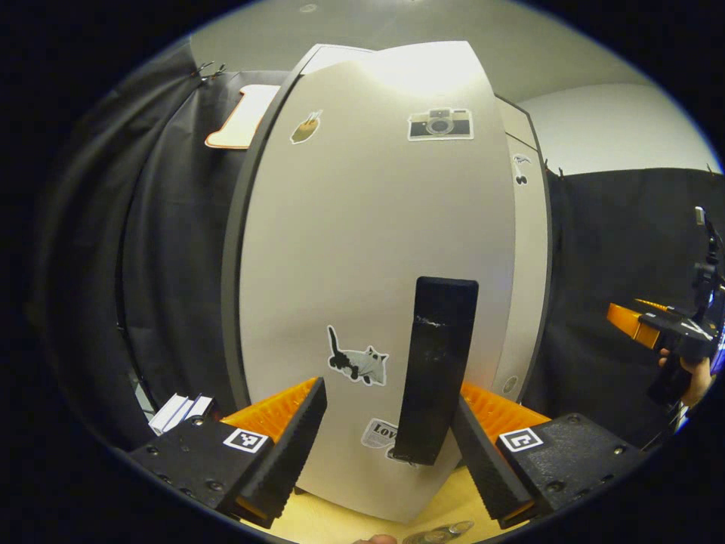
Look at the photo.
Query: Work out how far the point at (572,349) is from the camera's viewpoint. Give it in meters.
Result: 0.554 meters
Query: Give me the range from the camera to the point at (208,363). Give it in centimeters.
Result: 54.5 centimeters
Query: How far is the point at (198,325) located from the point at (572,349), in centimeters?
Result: 116.8 centimeters
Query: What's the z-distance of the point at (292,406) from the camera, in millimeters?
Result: 105 millimeters
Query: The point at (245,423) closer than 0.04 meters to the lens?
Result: no
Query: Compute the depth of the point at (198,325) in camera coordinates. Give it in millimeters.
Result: 533 millimeters
